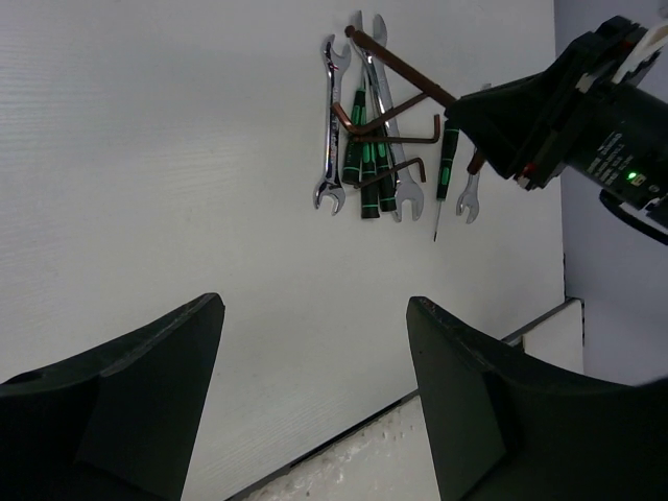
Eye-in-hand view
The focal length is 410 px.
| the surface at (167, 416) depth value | 10.2 cm. |
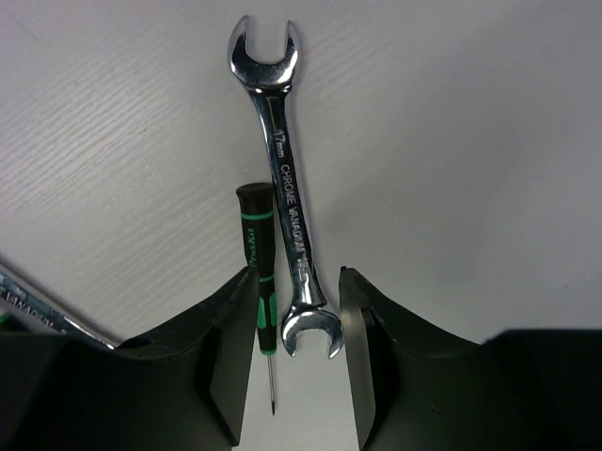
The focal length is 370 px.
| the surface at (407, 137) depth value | 18.4 cm. |
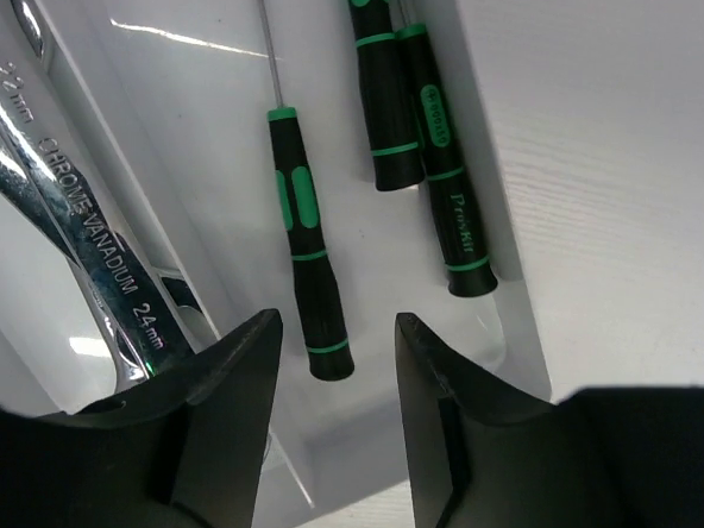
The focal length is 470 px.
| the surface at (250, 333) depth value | 12.1 cm. |
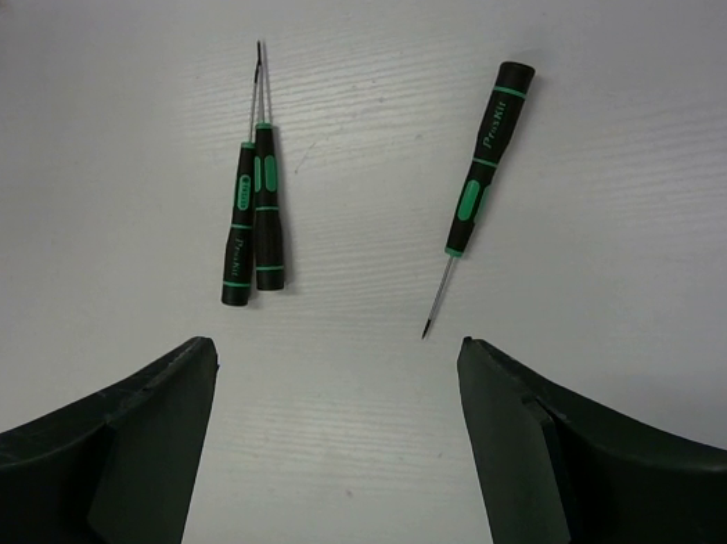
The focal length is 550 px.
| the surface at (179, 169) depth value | 34.2 cm. |
